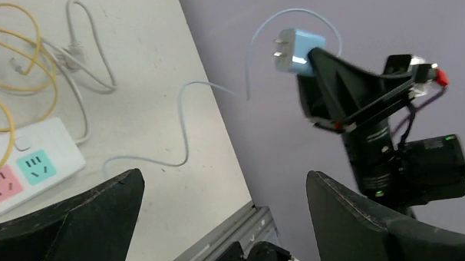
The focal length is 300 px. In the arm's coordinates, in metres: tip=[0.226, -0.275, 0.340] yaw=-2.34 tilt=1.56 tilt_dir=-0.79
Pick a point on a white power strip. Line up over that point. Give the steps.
White power strip: at (46, 157)
Spot straight below the gripper: left of the picture
Gap right in the picture ≈ 0.016 m
Gap up in the picture ≈ 0.131 m
Picture right, in the arm's axes = (cos(yaw), sin(yaw)) = (cos(-2.34), sin(-2.34)) = (-0.696, -0.718)
Picture up, in the arm's axes = (-sin(yaw), cos(yaw)) = (0.718, -0.696)
Move = gap right × picture right + gap up × picture up = 0.016 × (-0.696, -0.718) + 0.131 × (0.718, -0.696) = (0.083, -0.103) m
New position = tip + move = (0.226, -0.275) + (0.083, -0.103) = (0.309, -0.378) m
Distance to move = √(0.083² + (-0.103)²) = 0.132 m
Lined up before moving (within 0.02 m)? 0.132 ≥ 0.02, so no
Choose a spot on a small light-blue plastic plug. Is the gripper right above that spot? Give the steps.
Small light-blue plastic plug: at (295, 42)
Spot straight below the gripper: left of the picture
Gap right in the picture ≈ 0.069 m
Gap up in the picture ≈ 0.179 m
Picture right, in the arm's axes = (cos(yaw), sin(yaw)) = (cos(-2.34), sin(-2.34)) = (-0.696, -0.718)
Picture up, in the arm's axes = (-sin(yaw), cos(yaw)) = (0.718, -0.696)
Move = gap right × picture right + gap up × picture up = 0.069 × (-0.696, -0.718) + 0.179 × (0.718, -0.696) = (0.080, -0.174) m
New position = tip + move = (0.226, -0.275) + (0.080, -0.174) = (0.306, -0.449) m
Distance to move = √(0.080² + (-0.174)²) = 0.192 m
Lined up (within 0.02 m)? 0.192 ≥ 0.02, so no
